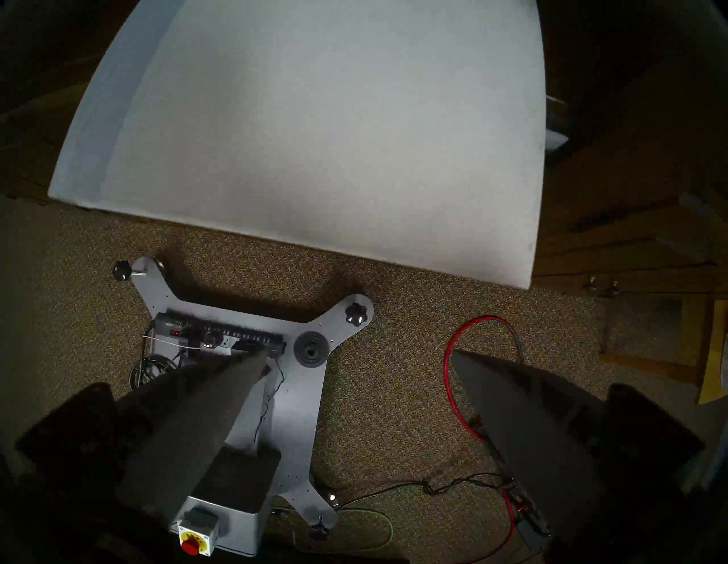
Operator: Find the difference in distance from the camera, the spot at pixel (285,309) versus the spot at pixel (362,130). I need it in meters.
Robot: 0.779
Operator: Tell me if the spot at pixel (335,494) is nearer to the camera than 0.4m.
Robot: No.
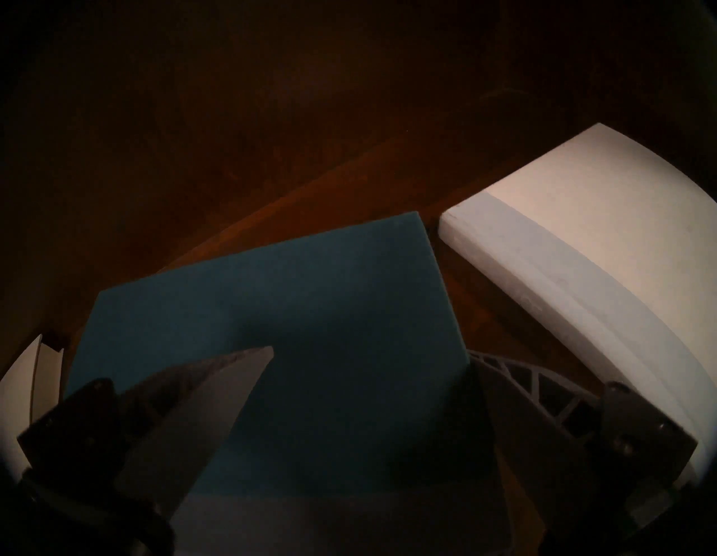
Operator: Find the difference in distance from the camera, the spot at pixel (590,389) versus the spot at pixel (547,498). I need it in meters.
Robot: 0.052
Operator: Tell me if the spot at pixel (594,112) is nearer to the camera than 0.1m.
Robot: No.
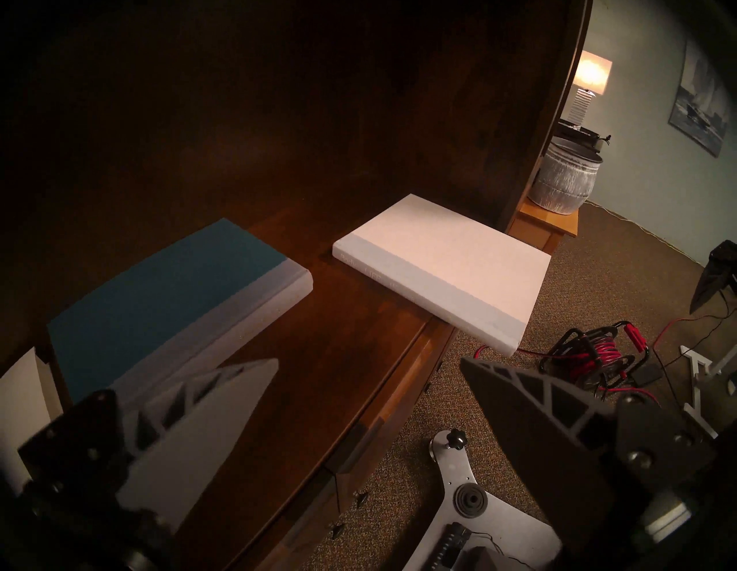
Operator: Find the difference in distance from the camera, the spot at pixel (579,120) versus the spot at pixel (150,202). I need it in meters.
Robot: 1.584
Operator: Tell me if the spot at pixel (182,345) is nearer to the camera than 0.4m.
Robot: Yes.
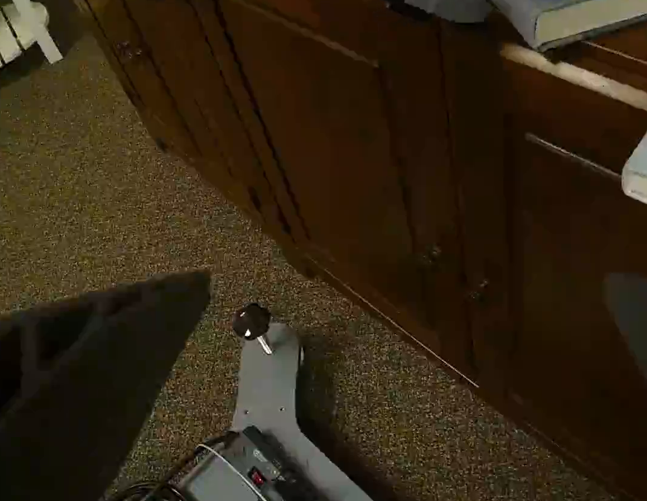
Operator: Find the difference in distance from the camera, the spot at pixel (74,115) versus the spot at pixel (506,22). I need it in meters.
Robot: 1.414
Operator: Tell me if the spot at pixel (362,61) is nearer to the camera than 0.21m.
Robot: No.
